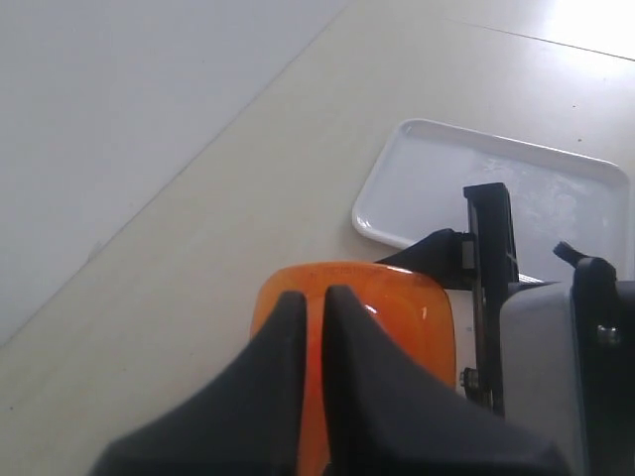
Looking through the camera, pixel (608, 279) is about 14.5 cm away.
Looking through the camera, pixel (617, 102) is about 56.8 cm away.
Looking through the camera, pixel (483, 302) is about 23.4 cm away.
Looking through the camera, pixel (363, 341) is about 8.8 cm away.
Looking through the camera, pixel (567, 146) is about 52.8 cm away.
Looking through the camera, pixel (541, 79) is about 60.5 cm away.
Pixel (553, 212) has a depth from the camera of 46.9 cm.
